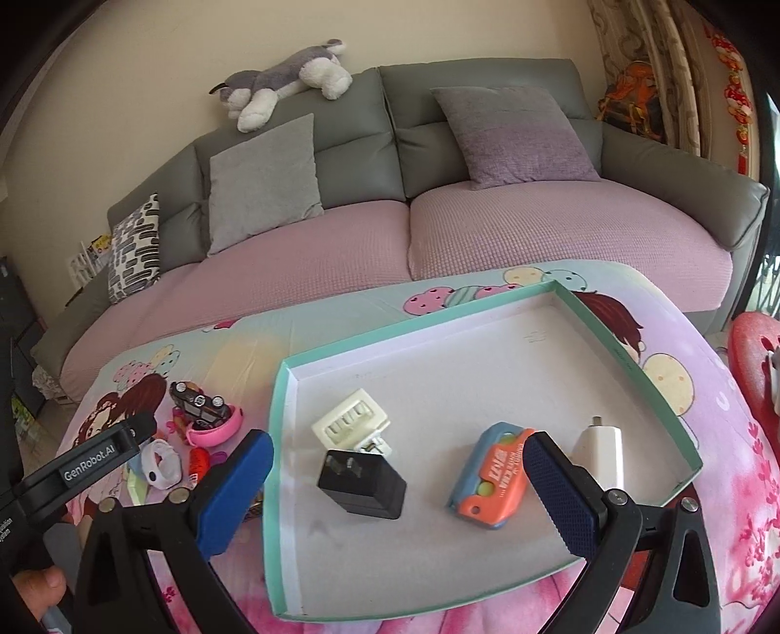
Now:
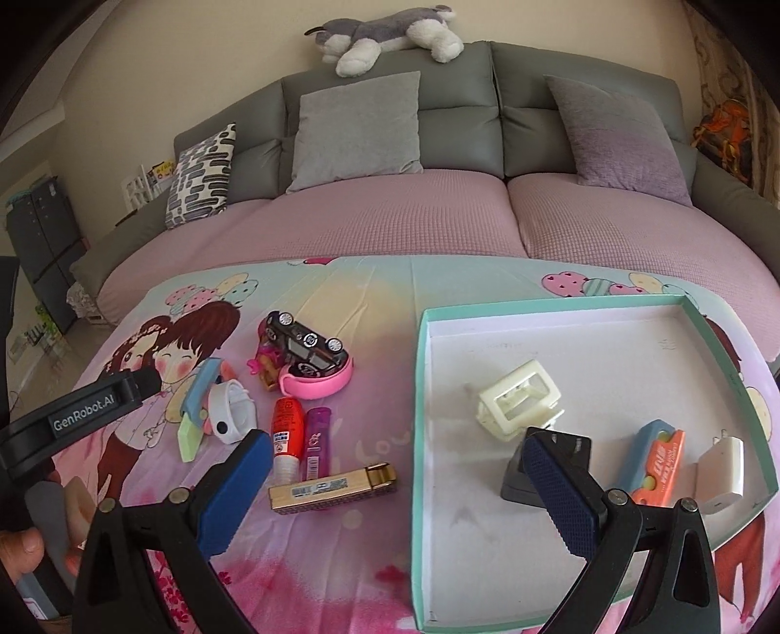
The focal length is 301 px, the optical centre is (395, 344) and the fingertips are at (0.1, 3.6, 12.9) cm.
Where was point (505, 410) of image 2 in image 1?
[345, 435]
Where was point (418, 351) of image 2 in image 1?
[274, 397]
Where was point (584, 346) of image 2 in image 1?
[435, 360]
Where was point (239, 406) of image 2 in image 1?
[168, 459]
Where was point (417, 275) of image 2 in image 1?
[295, 325]
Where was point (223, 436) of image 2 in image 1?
[155, 483]
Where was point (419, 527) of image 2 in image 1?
[273, 540]
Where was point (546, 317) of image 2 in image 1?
[400, 340]
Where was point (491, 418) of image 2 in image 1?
[323, 445]
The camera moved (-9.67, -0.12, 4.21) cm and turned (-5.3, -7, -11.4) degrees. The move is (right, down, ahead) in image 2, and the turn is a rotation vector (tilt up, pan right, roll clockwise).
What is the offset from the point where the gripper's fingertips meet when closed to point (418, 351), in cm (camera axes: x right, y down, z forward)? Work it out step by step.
Match in image 1: (274, 397)
Lens distortion: too large to triangulate
Estimated depth ≈ 21.7 cm
Right of the camera = (x − centre x) × depth / focal length = (418 − 395) × 21.7 / 301 = 1.7 cm
Down from the camera = (y − centre y) × depth / focal length = (351 − 344) × 21.7 / 301 = 0.5 cm
Offset = (right, down, depth) − fingertips = (1.7, 0.5, 21.7) − (0.1, 3.6, 12.9) = (1.6, -3.1, 8.8) cm
If I closed now, would that point be between the fingertips? no
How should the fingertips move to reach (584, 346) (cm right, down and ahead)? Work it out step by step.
Match in image 1: (435, 360)
Lens distortion: too large to triangulate
Estimated depth ≈ 22.3 cm
Right of the camera ≈ 16.4 cm
Down from the camera ≈ 0.1 cm
Offset = (right, down, depth) − fingertips = (16.4, 0.1, 22.3) − (0.1, 3.6, 12.9) = (16.3, -3.5, 9.4) cm
If I closed now, would that point be between the fingertips? no
